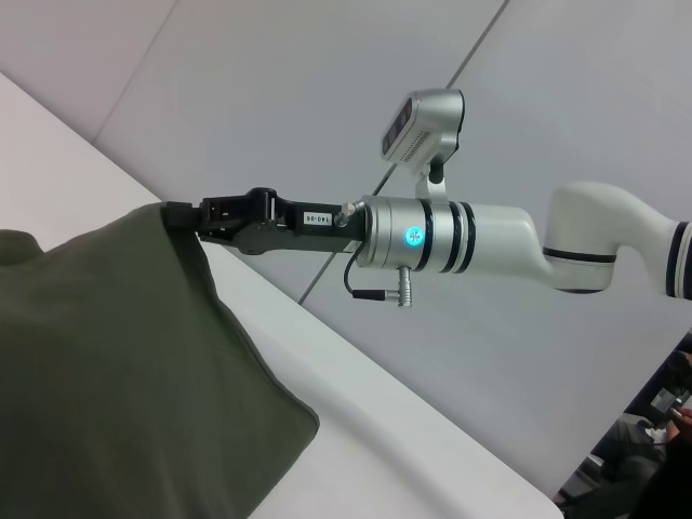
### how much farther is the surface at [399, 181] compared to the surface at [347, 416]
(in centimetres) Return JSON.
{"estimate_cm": 22}

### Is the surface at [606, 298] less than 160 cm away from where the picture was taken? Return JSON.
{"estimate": true}

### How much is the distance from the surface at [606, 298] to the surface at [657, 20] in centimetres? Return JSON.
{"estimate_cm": 32}

